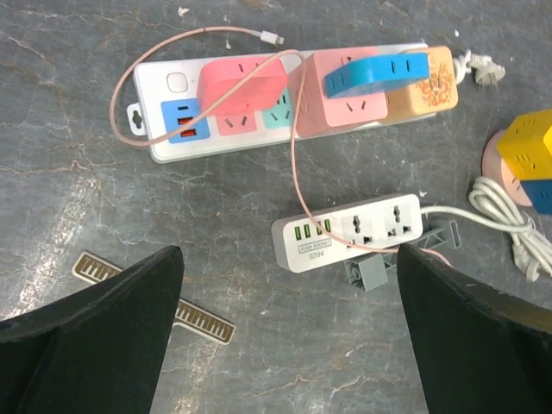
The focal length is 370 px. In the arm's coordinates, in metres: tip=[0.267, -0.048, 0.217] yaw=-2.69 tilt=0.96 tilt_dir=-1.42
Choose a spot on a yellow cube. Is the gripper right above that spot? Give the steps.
Yellow cube: pixel (535, 135)
Going straight down, the gripper lands at: (202, 232)
Gap right in the picture ~ 0.340 m
Gap up in the picture ~ 0.098 m
Picture right, in the arm's axes = (cos(yaw), sin(yaw)) = (cos(-2.69), sin(-2.69)) = (-0.900, -0.436)
Picture up, in the arm's axes = (-sin(yaw), cos(yaw)) = (0.436, -0.900)
Move = gap right * picture right + gap up * picture up = 0.340 * (-0.900, -0.436) + 0.098 * (0.436, -0.900) = (-0.263, -0.236) m
Goal = tip + move = (0.267, -0.048) + (-0.263, -0.236) = (0.004, -0.284) m
Distance to move = sqrt((-0.263)**2 + (-0.236)**2) = 0.353 m
Lined up (within 0.02 m)? 0.353 >= 0.02, so no
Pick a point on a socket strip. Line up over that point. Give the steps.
Socket strip: pixel (377, 223)
Going straight down, the gripper lands at: (202, 232)
Gap right in the picture ~ 0.168 m
Gap up in the picture ~ 0.005 m
Picture right, in the arm's axes = (cos(yaw), sin(yaw)) = (cos(-2.69), sin(-2.69)) = (-0.900, -0.436)
Picture up, in the arm's axes = (-sin(yaw), cos(yaw)) = (0.436, -0.900)
Move = gap right * picture right + gap up * picture up = 0.168 * (-0.900, -0.436) + 0.005 * (0.436, -0.900) = (-0.149, -0.078) m
Goal = tip + move = (0.267, -0.048) + (-0.149, -0.078) = (0.118, -0.126) m
Distance to move = sqrt((-0.149)**2 + (-0.078)**2) = 0.168 m
Already lined up (within 0.02 m)? 0.168 >= 0.02, so no
